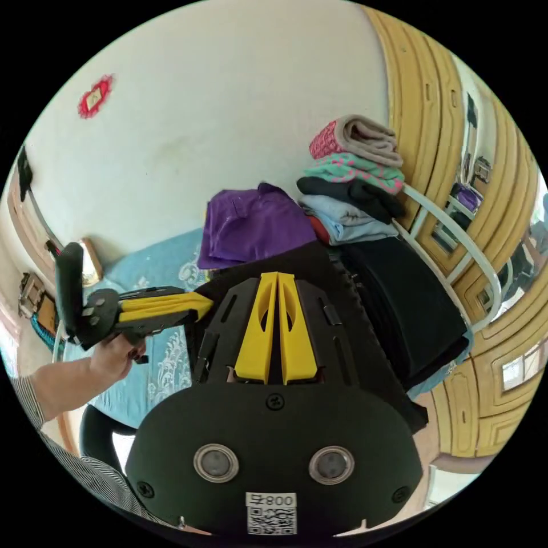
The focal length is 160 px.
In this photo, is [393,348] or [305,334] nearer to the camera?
[305,334]

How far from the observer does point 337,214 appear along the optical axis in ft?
1.323

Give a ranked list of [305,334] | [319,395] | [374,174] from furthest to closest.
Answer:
[374,174] → [305,334] → [319,395]

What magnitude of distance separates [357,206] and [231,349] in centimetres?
46.0

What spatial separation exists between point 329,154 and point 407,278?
41.0 centimetres

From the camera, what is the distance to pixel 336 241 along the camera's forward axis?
44.0 centimetres

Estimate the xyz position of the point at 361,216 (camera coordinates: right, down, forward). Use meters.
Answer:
(0.245, -0.177, 0.406)

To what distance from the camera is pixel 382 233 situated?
1.434ft

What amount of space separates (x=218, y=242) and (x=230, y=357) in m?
0.273

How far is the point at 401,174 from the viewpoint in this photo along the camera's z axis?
1.131 feet

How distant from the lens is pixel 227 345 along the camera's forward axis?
0.068m

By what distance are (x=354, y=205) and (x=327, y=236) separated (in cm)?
12.3

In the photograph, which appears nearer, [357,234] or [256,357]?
[256,357]

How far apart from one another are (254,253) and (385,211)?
402 millimetres

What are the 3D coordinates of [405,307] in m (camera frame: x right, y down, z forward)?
(0.266, 0.062, 0.264)

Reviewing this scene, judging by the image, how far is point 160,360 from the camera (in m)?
0.361

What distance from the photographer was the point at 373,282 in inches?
12.41

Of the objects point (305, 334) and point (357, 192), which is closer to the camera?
point (305, 334)

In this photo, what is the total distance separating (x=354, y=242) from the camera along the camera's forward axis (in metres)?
0.438

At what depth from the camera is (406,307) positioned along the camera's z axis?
0.868 feet

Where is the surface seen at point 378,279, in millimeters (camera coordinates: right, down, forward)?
(225, 3, 312)

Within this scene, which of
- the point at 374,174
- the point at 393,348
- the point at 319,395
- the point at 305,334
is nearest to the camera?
the point at 319,395
